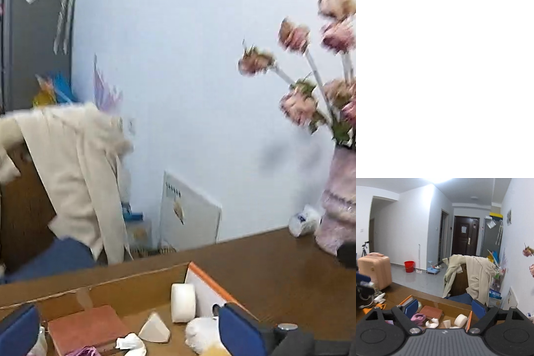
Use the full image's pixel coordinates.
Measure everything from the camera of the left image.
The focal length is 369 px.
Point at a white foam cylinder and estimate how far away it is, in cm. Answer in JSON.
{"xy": [184, 303], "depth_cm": 51.1}
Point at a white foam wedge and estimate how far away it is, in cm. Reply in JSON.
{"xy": [155, 329], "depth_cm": 49.8}
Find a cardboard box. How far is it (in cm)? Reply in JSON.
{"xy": [132, 284], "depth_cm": 53.4}
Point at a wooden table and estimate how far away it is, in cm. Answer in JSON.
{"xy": [280, 284], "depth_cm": 63.6}
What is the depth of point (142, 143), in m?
1.811
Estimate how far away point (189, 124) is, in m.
1.401
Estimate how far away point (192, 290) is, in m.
0.524
